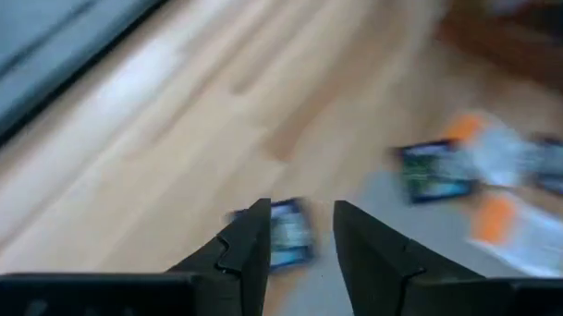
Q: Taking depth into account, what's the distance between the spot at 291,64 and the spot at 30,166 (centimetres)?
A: Just about 32.0 cm.
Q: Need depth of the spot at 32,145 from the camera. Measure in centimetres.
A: Somewhere near 33.5 cm.
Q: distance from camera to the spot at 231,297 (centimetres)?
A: I'd say 4.8 cm.
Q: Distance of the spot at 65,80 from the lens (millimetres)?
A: The camera is 360 mm from the spot at 65,80.
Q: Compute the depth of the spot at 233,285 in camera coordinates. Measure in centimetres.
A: Around 5.2 cm.
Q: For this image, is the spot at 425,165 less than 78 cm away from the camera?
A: Yes
